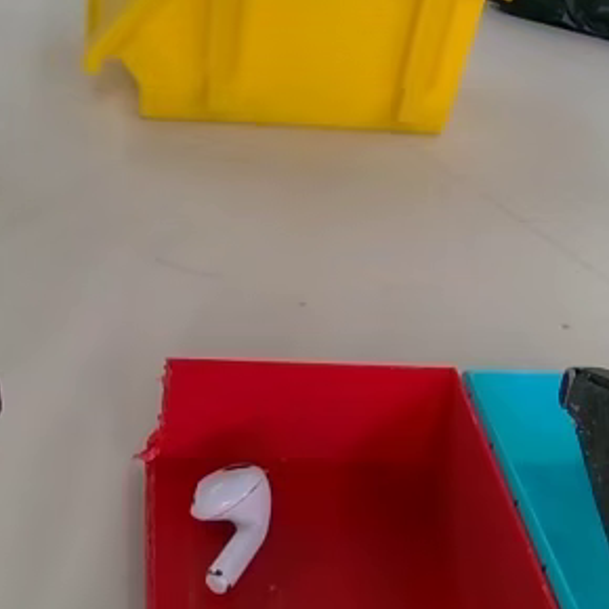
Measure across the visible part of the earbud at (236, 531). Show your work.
Real size: about 2.4 cm
Edges: (223, 468), (245, 569)
Size in the image = sqrt((245 - 223)^2 + (569 - 468)^2) = 103 px
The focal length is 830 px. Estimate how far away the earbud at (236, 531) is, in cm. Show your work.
Depth = focal length * real size / size in the image = 830 * 2.4 / 103 = 19.3 cm
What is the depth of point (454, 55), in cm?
36.7
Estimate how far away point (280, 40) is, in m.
0.35
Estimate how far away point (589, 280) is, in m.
0.31
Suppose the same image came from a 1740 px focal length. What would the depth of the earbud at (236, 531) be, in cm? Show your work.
Depth = focal length * real size / size in the image = 1740 * 2.4 / 103 = 40.5 cm
